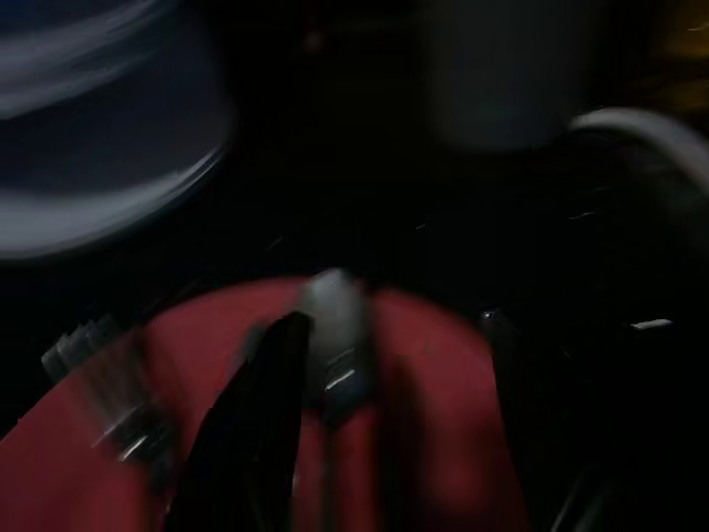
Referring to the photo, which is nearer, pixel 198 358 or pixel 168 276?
pixel 198 358

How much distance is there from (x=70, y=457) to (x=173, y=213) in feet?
0.525

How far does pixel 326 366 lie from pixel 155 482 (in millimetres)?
73

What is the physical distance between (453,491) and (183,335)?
0.419ft

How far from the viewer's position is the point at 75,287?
9.97 inches

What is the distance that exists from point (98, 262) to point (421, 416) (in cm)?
21.4

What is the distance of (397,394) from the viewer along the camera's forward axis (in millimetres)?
167

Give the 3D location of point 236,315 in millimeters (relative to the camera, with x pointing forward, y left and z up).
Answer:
(203, 55, -22)

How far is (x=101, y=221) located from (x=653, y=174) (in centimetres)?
34.3

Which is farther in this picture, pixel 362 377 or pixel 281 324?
pixel 362 377

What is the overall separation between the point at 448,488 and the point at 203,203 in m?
0.228

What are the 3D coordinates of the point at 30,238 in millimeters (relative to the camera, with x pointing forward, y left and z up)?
(277, 203, 17)

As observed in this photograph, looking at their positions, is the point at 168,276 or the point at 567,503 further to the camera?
the point at 168,276

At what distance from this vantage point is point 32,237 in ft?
0.910

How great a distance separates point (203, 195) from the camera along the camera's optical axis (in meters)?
0.300

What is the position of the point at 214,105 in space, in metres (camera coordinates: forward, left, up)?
(0.296, 0.095, 0.105)

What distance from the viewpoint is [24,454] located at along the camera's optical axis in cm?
17.3

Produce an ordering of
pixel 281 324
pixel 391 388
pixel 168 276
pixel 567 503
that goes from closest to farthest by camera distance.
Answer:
1. pixel 567 503
2. pixel 281 324
3. pixel 391 388
4. pixel 168 276

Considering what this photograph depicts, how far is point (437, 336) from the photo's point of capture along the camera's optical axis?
181 millimetres

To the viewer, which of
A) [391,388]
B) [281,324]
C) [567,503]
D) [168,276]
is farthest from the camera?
[168,276]

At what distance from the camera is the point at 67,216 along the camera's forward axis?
28.5 cm

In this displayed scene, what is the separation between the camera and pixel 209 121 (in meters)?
0.299

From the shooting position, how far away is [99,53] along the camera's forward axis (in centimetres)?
23.1
